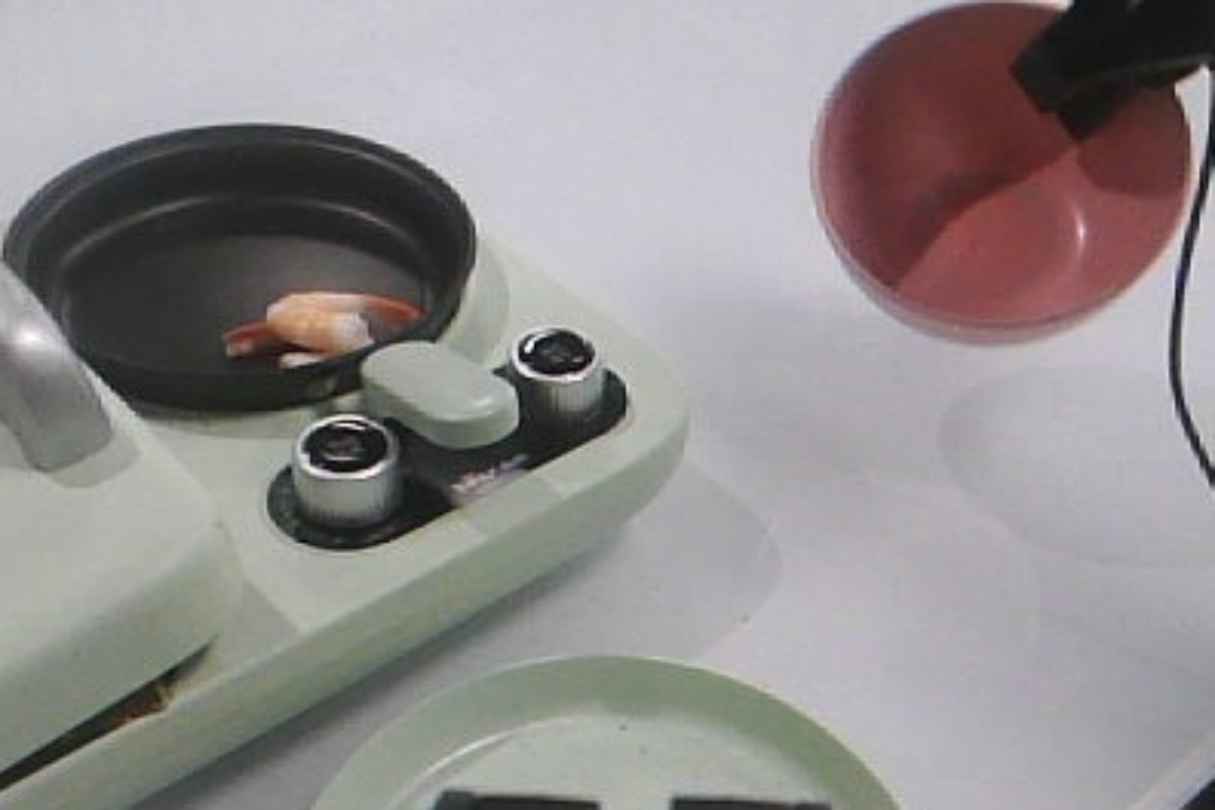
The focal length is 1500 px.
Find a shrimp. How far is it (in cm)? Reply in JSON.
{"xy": [323, 320], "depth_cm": 52.3}
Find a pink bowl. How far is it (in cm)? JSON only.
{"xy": [1004, 170], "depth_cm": 54.2}
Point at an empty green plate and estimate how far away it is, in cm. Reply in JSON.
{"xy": [790, 765], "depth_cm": 47.4}
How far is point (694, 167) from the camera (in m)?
0.767
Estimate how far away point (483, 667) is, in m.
0.509
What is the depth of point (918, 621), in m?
0.538
